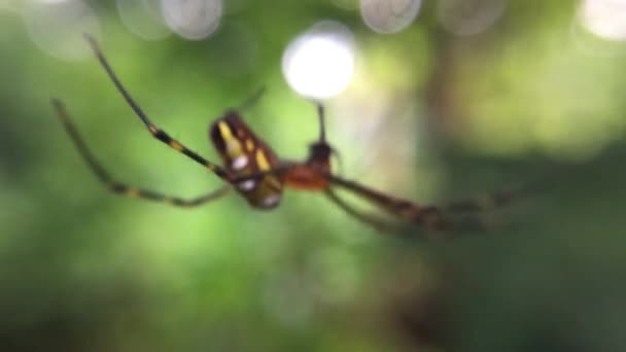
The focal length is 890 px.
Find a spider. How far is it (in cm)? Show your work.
Position in the image: (271, 170)
Opposite edges: (61, 120), (506, 203)
Size in the image = √((506 - 61)² + (203 - 120)²) = 453 px
Real size ≈ 4.4 cm
Distance from the camera = focal length × real size / size in the image = 890 × 4.4 / 453 = 8.6 cm
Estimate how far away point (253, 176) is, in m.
0.08
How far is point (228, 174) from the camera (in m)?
0.08
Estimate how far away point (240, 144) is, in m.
0.09
